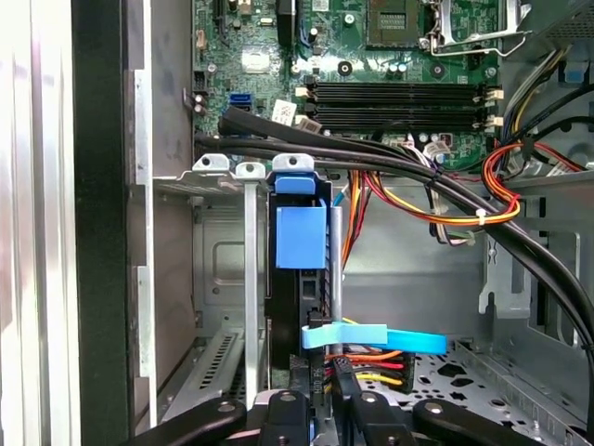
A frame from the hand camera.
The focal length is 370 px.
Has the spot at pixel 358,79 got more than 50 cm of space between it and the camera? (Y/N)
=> N.
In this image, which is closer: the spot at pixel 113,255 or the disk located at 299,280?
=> The spot at pixel 113,255.
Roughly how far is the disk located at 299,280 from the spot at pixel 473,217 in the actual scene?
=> 11.8 cm.
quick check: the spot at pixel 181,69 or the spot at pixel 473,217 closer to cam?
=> The spot at pixel 473,217.
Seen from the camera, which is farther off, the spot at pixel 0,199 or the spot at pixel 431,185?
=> The spot at pixel 0,199.
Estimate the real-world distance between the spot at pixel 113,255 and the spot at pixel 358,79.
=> 23.3 cm.
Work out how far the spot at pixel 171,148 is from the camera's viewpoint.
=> 23.1 cm.
